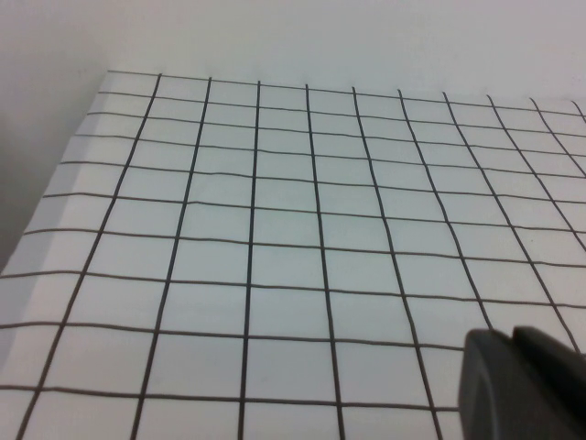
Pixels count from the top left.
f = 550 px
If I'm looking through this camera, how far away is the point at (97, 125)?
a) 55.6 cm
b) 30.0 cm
a

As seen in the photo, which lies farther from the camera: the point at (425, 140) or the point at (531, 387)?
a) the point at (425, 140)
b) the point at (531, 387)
a

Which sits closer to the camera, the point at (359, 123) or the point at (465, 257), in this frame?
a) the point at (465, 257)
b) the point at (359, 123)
a

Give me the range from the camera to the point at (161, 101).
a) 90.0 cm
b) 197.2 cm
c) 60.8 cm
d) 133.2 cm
c

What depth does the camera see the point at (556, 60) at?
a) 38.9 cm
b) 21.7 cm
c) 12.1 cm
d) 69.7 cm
d

